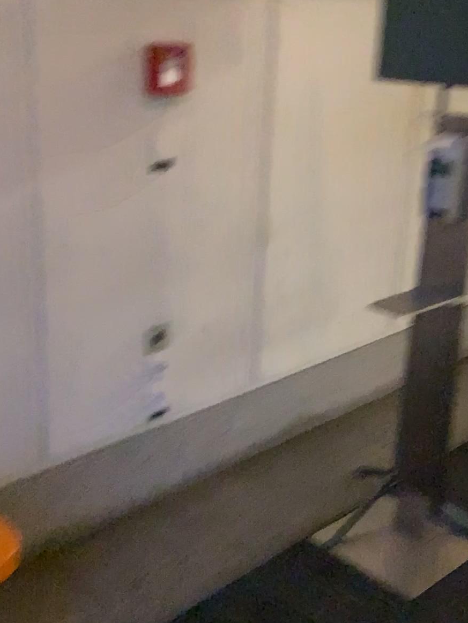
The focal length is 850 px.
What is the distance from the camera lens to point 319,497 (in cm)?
298

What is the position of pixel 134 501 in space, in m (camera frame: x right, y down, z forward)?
(-0.33, 0.64, 2.86)

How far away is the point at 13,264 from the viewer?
2.28 meters

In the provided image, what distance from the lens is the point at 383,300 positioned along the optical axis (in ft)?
12.3

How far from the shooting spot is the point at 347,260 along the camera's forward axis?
136 inches

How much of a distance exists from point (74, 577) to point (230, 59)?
165 centimetres

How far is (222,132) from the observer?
2.73 m

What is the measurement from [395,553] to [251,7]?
5.86 ft

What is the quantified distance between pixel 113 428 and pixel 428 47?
149 centimetres

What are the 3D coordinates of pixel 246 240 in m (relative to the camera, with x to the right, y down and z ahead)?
(0.04, -0.25, 2.95)

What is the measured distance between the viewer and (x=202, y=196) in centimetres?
274

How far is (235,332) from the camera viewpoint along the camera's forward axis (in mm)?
3018

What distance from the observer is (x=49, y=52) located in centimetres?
219

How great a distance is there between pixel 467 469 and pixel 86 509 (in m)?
1.47

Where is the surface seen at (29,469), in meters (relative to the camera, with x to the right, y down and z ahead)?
(-0.60, 0.46, 2.51)

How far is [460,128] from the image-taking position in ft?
7.50

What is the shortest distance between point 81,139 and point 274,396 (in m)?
1.36
